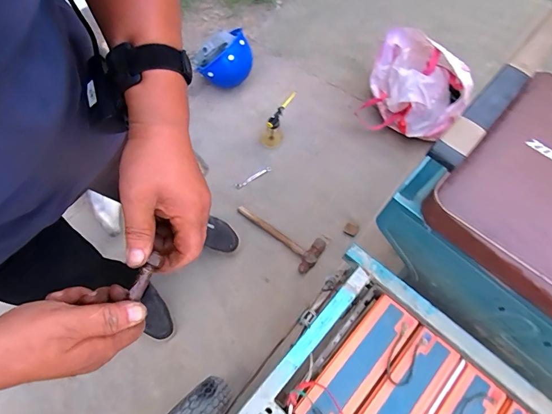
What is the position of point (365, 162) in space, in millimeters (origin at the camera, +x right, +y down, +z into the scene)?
(321, -161, 1315)

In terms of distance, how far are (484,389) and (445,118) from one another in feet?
2.841

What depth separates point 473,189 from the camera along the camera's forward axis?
526mm

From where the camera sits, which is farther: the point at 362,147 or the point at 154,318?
the point at 362,147

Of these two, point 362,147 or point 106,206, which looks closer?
point 106,206

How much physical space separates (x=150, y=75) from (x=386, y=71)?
1.078 meters

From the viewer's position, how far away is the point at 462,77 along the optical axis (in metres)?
1.120

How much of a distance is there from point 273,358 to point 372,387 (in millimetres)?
441

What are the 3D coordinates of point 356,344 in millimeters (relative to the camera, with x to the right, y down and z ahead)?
(148, 255, 674)

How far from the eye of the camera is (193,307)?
1.102 metres

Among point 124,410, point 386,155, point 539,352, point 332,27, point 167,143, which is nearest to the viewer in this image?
point 167,143

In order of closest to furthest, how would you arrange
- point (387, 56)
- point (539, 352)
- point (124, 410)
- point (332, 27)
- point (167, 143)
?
point (167, 143)
point (539, 352)
point (124, 410)
point (387, 56)
point (332, 27)

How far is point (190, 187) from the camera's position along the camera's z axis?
30.2cm

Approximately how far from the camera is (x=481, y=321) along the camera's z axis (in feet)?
2.201

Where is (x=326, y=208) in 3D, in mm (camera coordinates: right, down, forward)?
(168, 7, 1222)

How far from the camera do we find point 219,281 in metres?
1.143

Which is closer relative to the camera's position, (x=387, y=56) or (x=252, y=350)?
(x=252, y=350)

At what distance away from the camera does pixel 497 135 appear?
54.6 centimetres

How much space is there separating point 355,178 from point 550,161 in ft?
2.501

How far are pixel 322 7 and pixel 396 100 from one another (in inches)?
24.65

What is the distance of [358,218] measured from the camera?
1.202 m

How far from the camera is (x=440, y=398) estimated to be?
62.5 cm

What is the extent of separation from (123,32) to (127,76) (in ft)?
0.112
